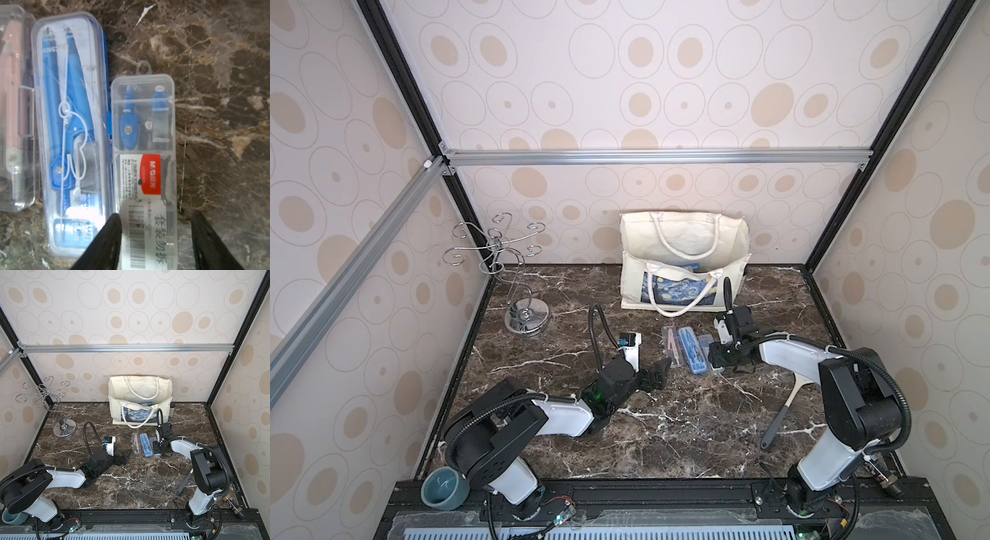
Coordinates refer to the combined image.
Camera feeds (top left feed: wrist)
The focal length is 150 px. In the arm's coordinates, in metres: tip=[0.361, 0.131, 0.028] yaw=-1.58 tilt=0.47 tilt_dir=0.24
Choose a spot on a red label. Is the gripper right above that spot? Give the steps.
Red label: pixel (151, 174)
Going straight down, the gripper lands at: (156, 220)
Gap right in the image: about -0.003 m
Gap up in the image: about 0.027 m
Image right, in the arm's axes = (cos(yaw), sin(yaw)) = (cos(-1.58), sin(-1.58)) = (-0.009, -1.000)
Image up, in the arm's axes = (-sin(yaw), cos(yaw)) = (1.000, -0.009)
Move = gap right * image right + gap up * image up = -0.003 * (-0.009, -1.000) + 0.027 * (1.000, -0.009) = (0.027, 0.003) m
Target = tip + move = (0.361, 0.131) + (0.027, 0.003) = (0.388, 0.134) m
Length of the move = sqrt(0.027^2 + 0.003^2) = 0.027 m
Lined up (within 0.02 m)? 0.027 >= 0.02, so no
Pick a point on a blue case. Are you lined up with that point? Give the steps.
Blue case: pixel (71, 131)
Going straight down, the gripper lands at: (156, 220)
Gap right in the image: about -0.059 m
Gap up in the image: about 0.052 m
Image right, in the arm's axes = (cos(yaw), sin(yaw)) = (cos(-1.58), sin(-1.58)) = (-0.009, -1.000)
Image up, in the arm's axes = (-sin(yaw), cos(yaw)) = (1.000, -0.009)
Move = gap right * image right + gap up * image up = -0.059 * (-0.009, -1.000) + 0.052 * (1.000, -0.009) = (0.053, 0.059) m
Target = tip + move = (0.361, 0.131) + (0.053, 0.059) = (0.414, 0.190) m
Length of the move = sqrt(0.053^2 + 0.059^2) = 0.079 m
Lined up (within 0.02 m)? 0.079 >= 0.02, so no
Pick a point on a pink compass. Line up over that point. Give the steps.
Pink compass: pixel (2, 107)
Going straight down, the gripper lands at: (156, 220)
Gap right in the image: about -0.120 m
Gap up in the image: about 0.070 m
Image right, in the arm's axes = (cos(yaw), sin(yaw)) = (cos(-1.58), sin(-1.58)) = (-0.009, -1.000)
Image up, in the arm's axes = (-sin(yaw), cos(yaw)) = (1.000, -0.009)
Move = gap right * image right + gap up * image up = -0.120 * (-0.009, -1.000) + 0.070 * (1.000, -0.009) = (0.071, 0.119) m
Target = tip + move = (0.361, 0.131) + (0.071, 0.119) = (0.432, 0.250) m
Length of the move = sqrt(0.071^2 + 0.119^2) = 0.139 m
Lined up already (within 0.02 m)? 0.139 >= 0.02, so no
